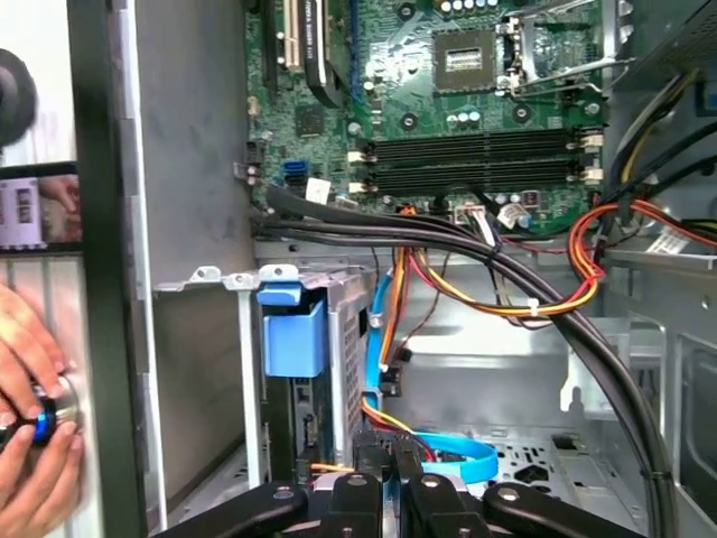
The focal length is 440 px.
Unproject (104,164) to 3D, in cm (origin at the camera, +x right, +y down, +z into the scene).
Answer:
(-10.5, -4.5, 18.1)

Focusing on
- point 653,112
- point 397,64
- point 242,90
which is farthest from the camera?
point 242,90

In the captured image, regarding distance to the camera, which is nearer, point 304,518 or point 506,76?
point 304,518

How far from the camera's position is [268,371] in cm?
18.8

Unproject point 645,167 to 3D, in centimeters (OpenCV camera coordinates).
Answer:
(17.5, -6.5, 26.7)

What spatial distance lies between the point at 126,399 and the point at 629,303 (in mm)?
265

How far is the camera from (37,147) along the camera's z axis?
39.1 centimetres

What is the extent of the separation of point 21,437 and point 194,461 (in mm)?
221

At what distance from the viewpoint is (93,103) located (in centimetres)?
18.0

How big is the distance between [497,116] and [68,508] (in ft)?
1.593

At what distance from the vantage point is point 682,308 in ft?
0.627

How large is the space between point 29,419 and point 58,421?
1.01 inches

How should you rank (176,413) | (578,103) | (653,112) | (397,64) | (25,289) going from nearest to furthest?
1. (176,413)
2. (653,112)
3. (578,103)
4. (397,64)
5. (25,289)

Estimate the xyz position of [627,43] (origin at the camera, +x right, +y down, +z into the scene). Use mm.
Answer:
(156, -134, 254)

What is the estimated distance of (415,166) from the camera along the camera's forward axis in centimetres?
30.9

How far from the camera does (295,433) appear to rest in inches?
7.65

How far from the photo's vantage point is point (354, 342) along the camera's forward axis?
0.758 ft

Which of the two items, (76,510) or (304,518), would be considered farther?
(76,510)

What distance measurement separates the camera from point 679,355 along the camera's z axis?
0.194m

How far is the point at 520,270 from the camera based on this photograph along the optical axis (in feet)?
0.774

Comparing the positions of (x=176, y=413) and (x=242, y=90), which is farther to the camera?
(x=242, y=90)

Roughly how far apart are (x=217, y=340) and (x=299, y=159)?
14.1cm

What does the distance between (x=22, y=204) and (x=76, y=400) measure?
0.184 metres
